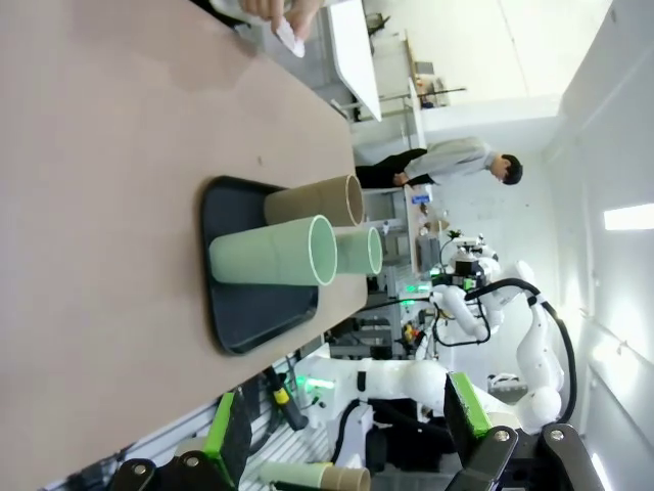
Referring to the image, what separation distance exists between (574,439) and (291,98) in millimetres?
820

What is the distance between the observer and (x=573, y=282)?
363.8cm

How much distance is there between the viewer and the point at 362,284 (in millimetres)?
1136

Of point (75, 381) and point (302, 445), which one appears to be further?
point (302, 445)

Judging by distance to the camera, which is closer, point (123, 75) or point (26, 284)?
point (26, 284)

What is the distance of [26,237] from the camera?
0.828ft

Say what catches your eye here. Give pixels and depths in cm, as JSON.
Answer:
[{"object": "black tray", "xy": [257, 318], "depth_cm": 58.9}]

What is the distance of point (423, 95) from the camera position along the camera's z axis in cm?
408.7

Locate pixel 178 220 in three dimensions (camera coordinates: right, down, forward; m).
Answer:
(-0.188, -0.039, 0.447)

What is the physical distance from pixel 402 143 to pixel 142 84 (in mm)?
3949

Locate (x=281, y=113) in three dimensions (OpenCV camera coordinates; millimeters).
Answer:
(-93, -285, 730)

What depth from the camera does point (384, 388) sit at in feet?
3.097

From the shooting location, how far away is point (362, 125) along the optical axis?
423.6 cm

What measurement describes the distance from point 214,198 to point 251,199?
0.097 metres

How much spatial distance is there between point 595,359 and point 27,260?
12.978 ft

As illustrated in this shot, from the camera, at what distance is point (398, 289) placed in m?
2.460

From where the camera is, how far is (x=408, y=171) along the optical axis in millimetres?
2408
